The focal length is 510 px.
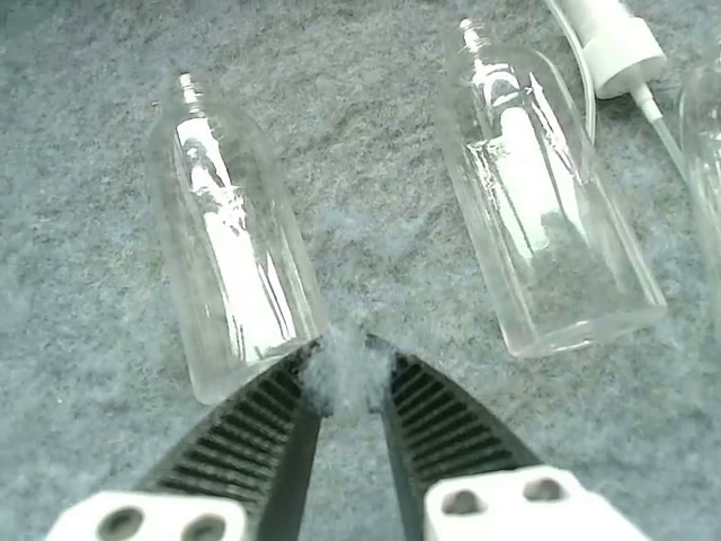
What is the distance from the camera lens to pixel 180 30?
0.227 metres

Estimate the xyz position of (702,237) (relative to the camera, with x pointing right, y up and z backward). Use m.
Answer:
(0.109, 0.011, -0.163)

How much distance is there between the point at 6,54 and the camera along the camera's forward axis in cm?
23.9

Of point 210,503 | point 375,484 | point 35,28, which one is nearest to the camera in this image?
point 210,503

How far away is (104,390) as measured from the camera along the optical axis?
0.173 m

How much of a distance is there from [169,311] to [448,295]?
97 millimetres

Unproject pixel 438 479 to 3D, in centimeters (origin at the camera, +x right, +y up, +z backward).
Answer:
(1.2, -3.3, -8.0)

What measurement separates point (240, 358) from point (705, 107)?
179mm

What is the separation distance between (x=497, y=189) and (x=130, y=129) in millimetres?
150

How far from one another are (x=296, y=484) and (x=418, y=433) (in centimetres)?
2.6

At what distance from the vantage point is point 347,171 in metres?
0.190

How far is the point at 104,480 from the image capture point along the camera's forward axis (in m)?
0.162

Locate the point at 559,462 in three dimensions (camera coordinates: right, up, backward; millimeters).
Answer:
(57, -55, -146)

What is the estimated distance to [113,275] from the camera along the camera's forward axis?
0.618 ft

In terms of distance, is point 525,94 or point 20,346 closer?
point 525,94

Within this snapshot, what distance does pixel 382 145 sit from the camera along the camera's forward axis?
19.2 cm

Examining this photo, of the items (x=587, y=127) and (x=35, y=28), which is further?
(x=35, y=28)

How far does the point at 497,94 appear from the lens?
0.515 ft

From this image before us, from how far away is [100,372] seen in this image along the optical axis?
0.175 m

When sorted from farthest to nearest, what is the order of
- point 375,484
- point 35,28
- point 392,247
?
point 35,28
point 392,247
point 375,484

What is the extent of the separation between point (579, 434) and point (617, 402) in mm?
15

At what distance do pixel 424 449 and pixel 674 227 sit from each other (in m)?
0.128

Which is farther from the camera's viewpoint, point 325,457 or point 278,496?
point 325,457
